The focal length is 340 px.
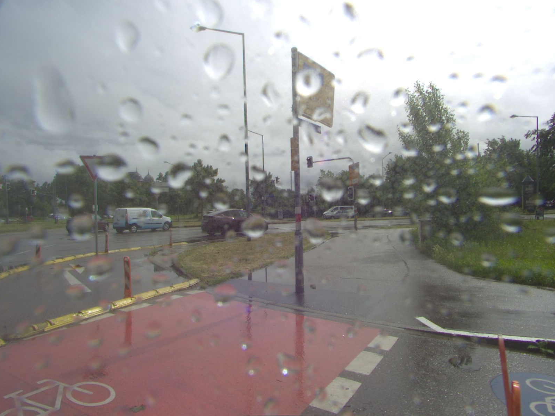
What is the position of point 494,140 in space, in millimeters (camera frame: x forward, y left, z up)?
(63134, -40375, 12050)

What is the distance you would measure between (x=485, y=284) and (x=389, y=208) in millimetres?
59150

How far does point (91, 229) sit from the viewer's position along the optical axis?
25.3 meters

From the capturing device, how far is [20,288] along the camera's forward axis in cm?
750

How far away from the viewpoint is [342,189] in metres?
60.9

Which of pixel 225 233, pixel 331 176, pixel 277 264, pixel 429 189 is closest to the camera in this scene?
pixel 277 264

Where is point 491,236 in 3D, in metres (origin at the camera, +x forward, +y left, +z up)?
(13.12, -8.33, -1.06)

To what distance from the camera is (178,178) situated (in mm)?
67086

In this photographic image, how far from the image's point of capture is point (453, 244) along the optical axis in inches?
409

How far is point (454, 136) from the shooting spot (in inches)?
482

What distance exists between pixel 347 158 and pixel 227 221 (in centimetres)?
1054

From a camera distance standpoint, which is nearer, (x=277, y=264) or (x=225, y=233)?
(x=277, y=264)

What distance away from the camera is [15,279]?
8.12 m

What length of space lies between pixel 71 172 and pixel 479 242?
13012 millimetres

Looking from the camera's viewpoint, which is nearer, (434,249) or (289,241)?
(434,249)

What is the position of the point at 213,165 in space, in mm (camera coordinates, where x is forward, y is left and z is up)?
(59967, 11204, 7099)

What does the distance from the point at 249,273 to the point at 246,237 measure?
934cm

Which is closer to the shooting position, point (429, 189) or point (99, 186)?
point (429, 189)

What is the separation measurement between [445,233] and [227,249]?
25.3 ft

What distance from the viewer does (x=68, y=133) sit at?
994cm

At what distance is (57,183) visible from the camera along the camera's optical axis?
32.4ft

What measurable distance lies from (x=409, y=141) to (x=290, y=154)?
318 inches

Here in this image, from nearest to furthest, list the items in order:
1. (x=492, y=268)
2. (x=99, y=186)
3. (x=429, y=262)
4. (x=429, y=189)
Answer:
(x=492, y=268), (x=429, y=262), (x=429, y=189), (x=99, y=186)
